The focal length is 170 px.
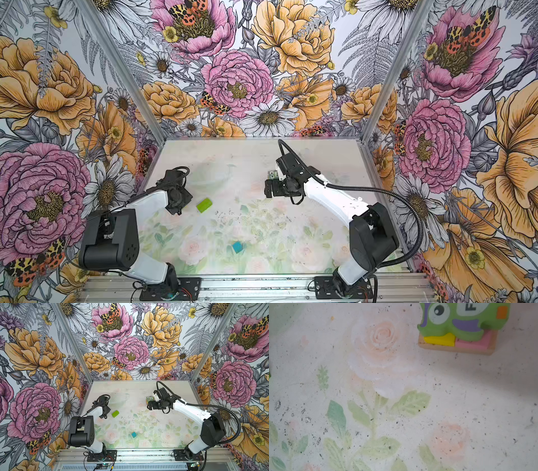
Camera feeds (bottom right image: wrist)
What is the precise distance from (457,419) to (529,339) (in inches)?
4.18

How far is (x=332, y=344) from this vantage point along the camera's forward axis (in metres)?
0.26

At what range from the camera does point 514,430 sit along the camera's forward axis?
182 millimetres

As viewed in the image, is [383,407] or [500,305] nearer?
[500,305]

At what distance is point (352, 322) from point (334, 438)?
16.1cm

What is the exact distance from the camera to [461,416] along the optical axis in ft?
0.65

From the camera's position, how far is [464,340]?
0.16 meters

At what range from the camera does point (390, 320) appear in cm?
22.9

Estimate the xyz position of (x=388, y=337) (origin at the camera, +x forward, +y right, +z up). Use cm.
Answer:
(22.9, -2.0, 6.0)

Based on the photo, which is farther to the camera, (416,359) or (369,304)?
(369,304)

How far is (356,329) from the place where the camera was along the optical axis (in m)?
0.24

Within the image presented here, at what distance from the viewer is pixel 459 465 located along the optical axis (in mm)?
197

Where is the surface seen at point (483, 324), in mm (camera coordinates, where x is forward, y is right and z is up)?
(140, 62, 46)

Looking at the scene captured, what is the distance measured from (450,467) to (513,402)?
9.7cm

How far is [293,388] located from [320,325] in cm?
10.7

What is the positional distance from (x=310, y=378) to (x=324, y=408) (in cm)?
5.1

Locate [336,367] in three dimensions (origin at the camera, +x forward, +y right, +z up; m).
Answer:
(0.252, -0.099, 0.026)

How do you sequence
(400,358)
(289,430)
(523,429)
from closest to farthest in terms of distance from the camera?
1. (523,429)
2. (400,358)
3. (289,430)

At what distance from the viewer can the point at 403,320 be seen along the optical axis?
0.733ft

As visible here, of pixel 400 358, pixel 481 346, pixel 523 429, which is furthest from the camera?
pixel 400 358

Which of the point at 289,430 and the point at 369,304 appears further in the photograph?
the point at 289,430

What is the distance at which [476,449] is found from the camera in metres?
0.19

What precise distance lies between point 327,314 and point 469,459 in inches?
10.59
